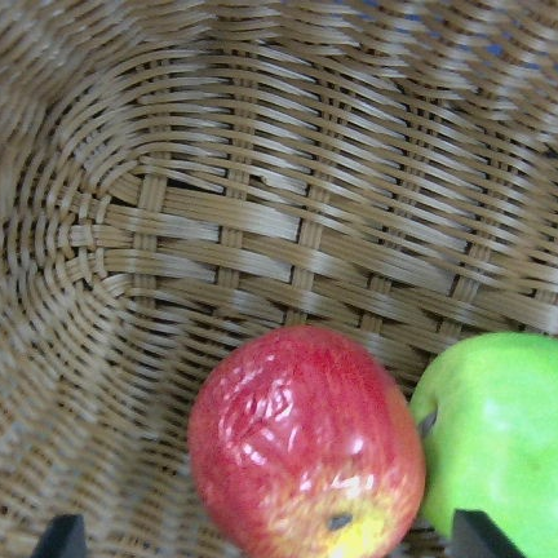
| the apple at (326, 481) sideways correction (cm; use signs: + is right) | +2 |
